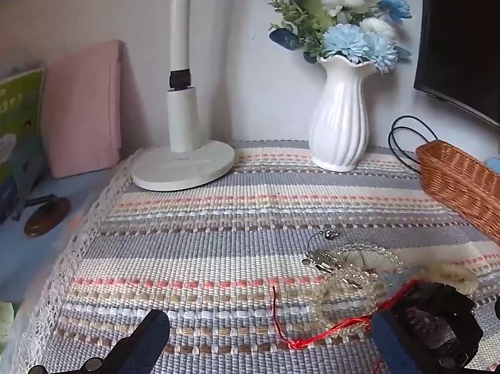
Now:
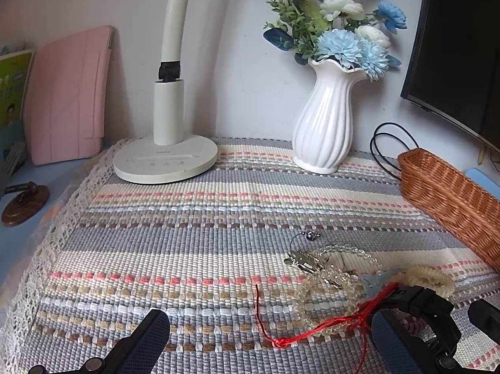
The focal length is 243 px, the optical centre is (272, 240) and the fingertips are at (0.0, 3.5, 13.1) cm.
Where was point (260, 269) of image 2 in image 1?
[278, 270]
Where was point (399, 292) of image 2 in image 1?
[418, 290]
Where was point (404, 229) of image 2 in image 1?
[426, 224]
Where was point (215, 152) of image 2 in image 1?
[232, 156]
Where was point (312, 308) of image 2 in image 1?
[330, 309]
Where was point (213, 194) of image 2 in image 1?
[231, 197]
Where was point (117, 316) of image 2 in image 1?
[135, 320]
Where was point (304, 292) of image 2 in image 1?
[322, 293]
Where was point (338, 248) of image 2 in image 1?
[357, 246]
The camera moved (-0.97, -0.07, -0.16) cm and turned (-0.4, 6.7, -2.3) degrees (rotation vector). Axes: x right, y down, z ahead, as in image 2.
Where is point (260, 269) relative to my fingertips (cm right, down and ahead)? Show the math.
In image 1: (278, 270)
Lens distortion: small
With the camera's turn undone = (278, 270) rotated by (0.4, -6.7, 2.3) degrees = (248, 268)
Parallax in x = 248 - 260 = -12 px
Pixels from centre = 248 - 272 = -24 px
Depth = (focal length × move right - pixels from centre × move ahead) / parallax = (243 × (-0.97) - (-24) × (-0.16)) / (-12) = (-235.71 - 3.84) / (-12) = -239.55 / (-12) = 20.0 cm
Right of the camera = (x - centre x) × depth / focal length = (260 - 272) × 20.0 / 243 = -1.0 cm
Down from the camera = (y - centre y) × depth / focal length = (269 - 240) × 20.0 / 243 = 2.4 cm
Offset = (right, down, depth) - fingertips = (-1.0, 2.4, 20.0) - (0.0, 3.5, 13.1) = (-1.0, -1.1, 6.9) cm
Between the fingers? no
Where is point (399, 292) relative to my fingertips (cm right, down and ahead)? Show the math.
In image 1: (418, 290)
Lens distortion: too large to triangulate
Estimated depth ≈ 14.4 cm
Right of the camera ≈ 8.5 cm
Down from the camera ≈ 3.5 cm
Offset = (right, down, depth) - fingertips = (8.5, 3.5, 14.4) - (0.0, 3.5, 13.1) = (8.5, 0.0, 1.3) cm
Between the fingers? no
